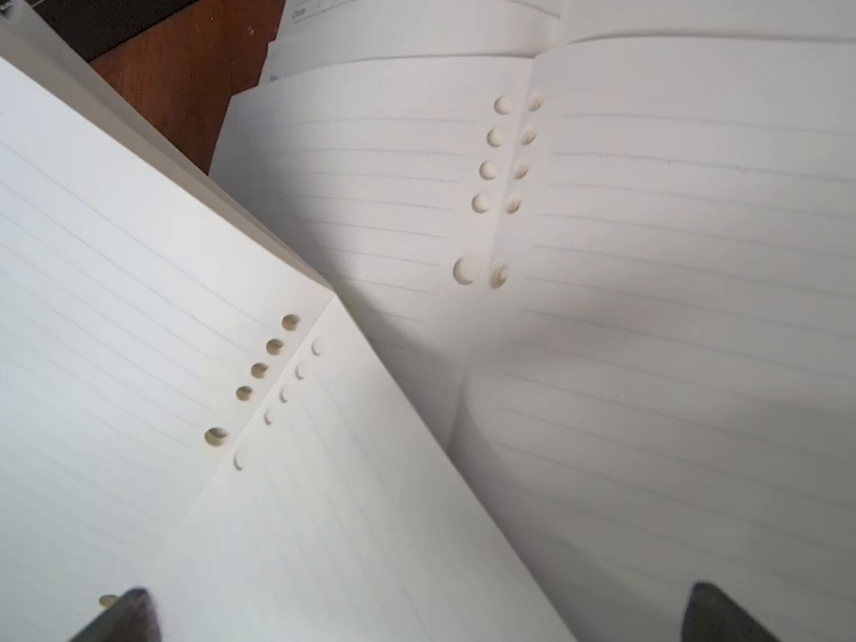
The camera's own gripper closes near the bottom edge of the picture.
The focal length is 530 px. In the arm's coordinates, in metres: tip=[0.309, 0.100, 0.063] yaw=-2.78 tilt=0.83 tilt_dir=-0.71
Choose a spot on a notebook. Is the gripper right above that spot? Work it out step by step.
Notebook: pixel (769, 296)
Spot straight below the gripper: (509, 574)
Gap right in the image: about 0.063 m
Gap up in the image: about 0.060 m
Image right, in the arm's axes = (cos(yaw), sin(yaw)) = (cos(-2.78), sin(-2.78)) = (-0.935, -0.354)
Image up, in the arm's axes = (-sin(yaw), cos(yaw)) = (0.354, -0.935)
Move = gap right * image right + gap up * image up = 0.063 * (-0.935, -0.354) + 0.060 * (0.354, -0.935) = (-0.038, -0.078) m
New position = tip + move = (0.309, 0.100) + (-0.038, -0.078) = (0.271, 0.022) m
Length of the move = sqrt((-0.038)^2 + (-0.078)^2) = 0.087 m
Lined up (within 0.02 m)? 0.087 >= 0.02, so no
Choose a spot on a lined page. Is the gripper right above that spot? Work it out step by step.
Lined page: pixel (836, 387)
Spot straight below the gripper: (509, 574)
Gap right in the image: about 0.073 m
Gap up in the image: about 0.041 m
Image right, in the arm's axes = (cos(yaw), sin(yaw)) = (cos(-2.78), sin(-2.78)) = (-0.935, -0.354)
Image up, in the arm's axes = (-sin(yaw), cos(yaw)) = (0.354, -0.935)
Move = gap right * image right + gap up * image up = 0.073 * (-0.935, -0.354) + 0.041 * (0.354, -0.935) = (-0.054, -0.064) m
New position = tip + move = (0.309, 0.100) + (-0.054, -0.064) = (0.255, 0.036) m
Length of the move = sqrt((-0.054)^2 + (-0.064)^2) = 0.084 m
Lined up (within 0.02 m)? 0.084 >= 0.02, so no
